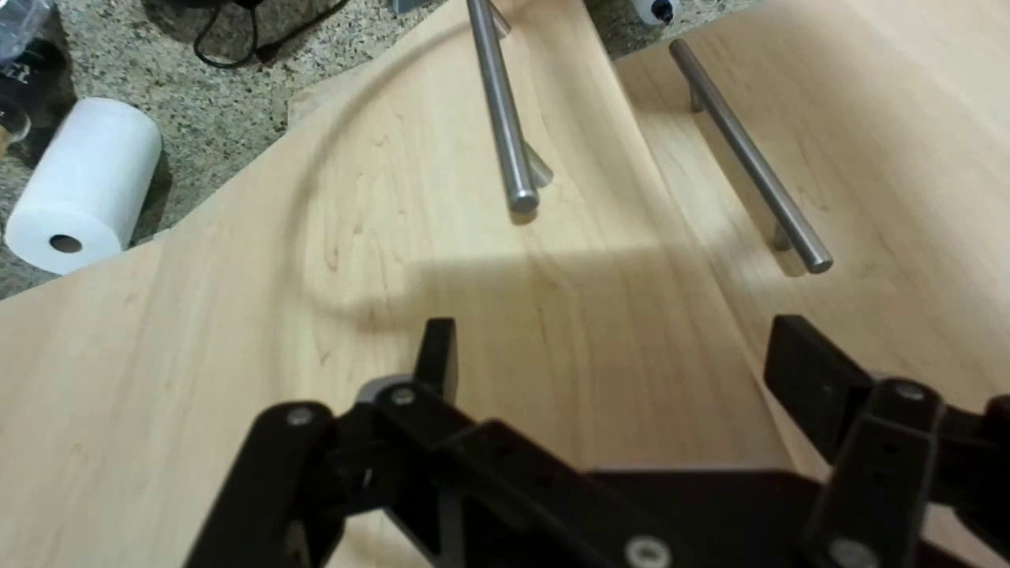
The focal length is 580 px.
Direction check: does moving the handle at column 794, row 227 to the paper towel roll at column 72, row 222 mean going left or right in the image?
left
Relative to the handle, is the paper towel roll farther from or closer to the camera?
farther
